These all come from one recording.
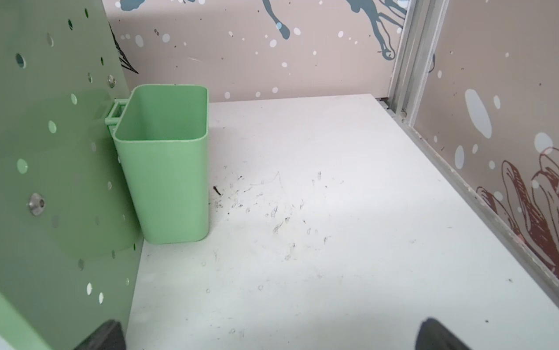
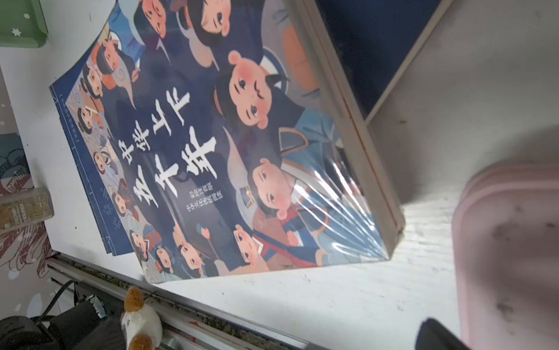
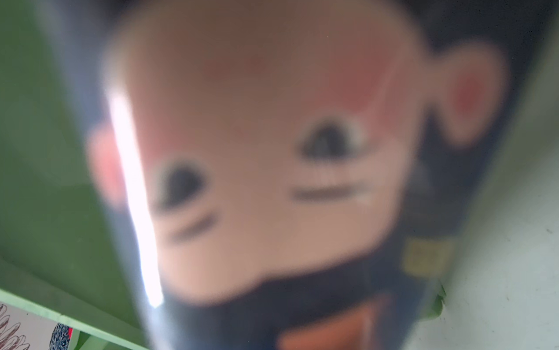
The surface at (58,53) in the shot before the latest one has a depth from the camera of 37.1 cm.
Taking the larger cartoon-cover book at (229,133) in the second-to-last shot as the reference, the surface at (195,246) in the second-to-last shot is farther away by 5.3 cm.
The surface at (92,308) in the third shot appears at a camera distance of 17.5 cm.
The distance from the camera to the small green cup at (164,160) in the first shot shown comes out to 19.6 cm.
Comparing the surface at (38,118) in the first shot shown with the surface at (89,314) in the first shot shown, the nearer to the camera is the surface at (38,118) in the first shot shown.
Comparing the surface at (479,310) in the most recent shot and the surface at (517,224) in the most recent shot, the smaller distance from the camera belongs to the surface at (517,224) in the most recent shot.
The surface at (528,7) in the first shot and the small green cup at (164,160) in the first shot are 36.1 cm apart.
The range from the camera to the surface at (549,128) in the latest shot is 15.9 cm.
